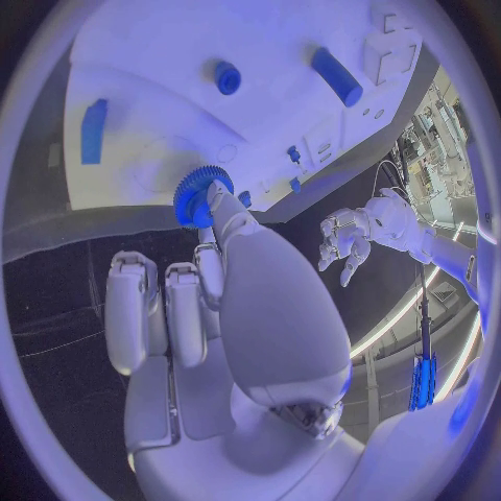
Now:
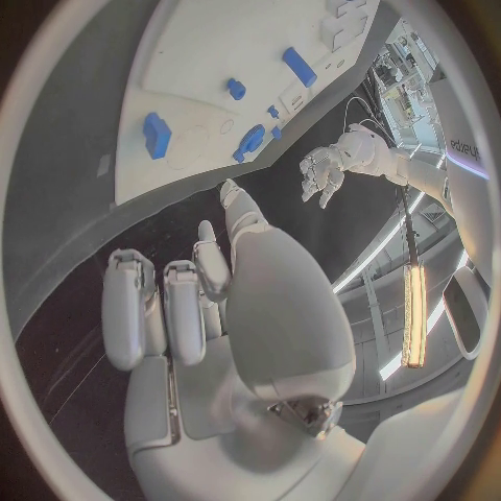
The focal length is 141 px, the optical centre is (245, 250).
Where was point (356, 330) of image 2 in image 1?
[349, 411]
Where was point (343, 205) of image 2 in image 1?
[356, 279]
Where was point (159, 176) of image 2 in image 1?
[127, 192]
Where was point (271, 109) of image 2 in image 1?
[292, 150]
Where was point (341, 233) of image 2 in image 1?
[350, 309]
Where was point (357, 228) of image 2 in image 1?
[367, 305]
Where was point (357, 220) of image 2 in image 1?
[368, 298]
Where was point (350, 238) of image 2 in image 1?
[358, 315]
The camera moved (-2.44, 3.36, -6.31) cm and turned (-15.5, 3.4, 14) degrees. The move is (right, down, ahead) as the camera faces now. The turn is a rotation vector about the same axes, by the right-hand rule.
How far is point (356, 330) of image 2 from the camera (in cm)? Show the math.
Match in image 1: (349, 411)
Lens distortion: too large to triangulate
Depth ~ 215.0 cm
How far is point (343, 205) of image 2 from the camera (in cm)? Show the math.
Match in image 1: (356, 279)
Lens distortion: too large to triangulate
Depth ~ 100.9 cm
